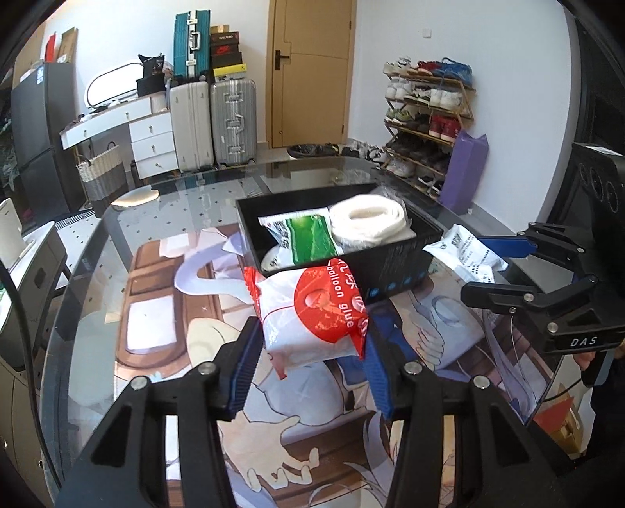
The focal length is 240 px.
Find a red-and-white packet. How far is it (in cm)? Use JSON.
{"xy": [311, 313], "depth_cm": 10.5}
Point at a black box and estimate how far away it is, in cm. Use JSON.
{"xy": [385, 270], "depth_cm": 19.9}
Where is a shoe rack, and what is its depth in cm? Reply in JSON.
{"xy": [463, 113], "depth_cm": 107.4}
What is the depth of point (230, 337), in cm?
19.0
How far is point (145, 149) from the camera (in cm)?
132.6
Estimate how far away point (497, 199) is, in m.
1.17
